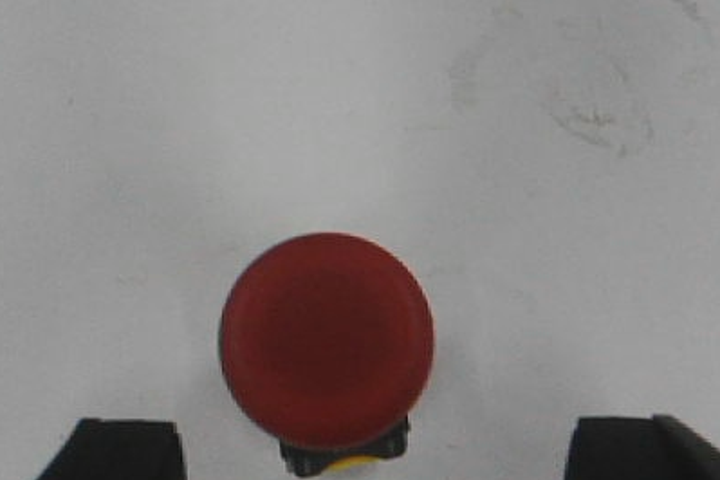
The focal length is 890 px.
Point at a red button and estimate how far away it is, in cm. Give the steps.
Position in the image: (325, 332)
Edge pixels: (326, 233), (326, 448)
Size in the image = 448 - 233 = 215 px
True size: about 3.9 cm
Depth = focal length * true size / size in the image = 890 * 3.9 / 215 = 16.1 cm
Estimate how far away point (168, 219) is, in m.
0.237
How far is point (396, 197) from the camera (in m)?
0.243
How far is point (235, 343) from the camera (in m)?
0.163
